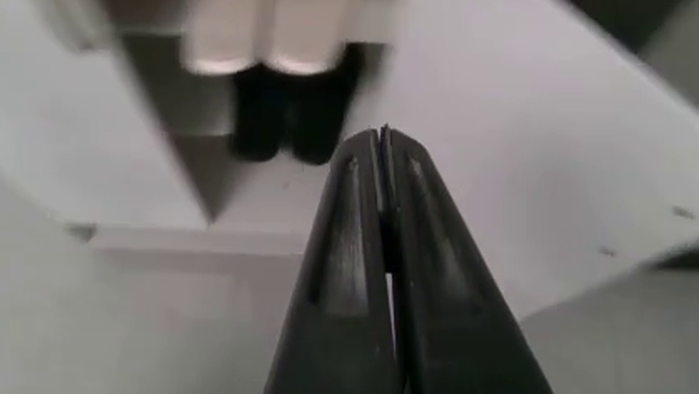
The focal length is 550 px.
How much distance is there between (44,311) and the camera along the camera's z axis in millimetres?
955

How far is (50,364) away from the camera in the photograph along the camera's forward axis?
0.930 m

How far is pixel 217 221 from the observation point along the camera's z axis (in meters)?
0.981

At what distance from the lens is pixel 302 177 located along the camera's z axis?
100.0cm

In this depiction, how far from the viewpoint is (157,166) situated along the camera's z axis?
722mm

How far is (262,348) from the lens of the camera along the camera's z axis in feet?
3.127
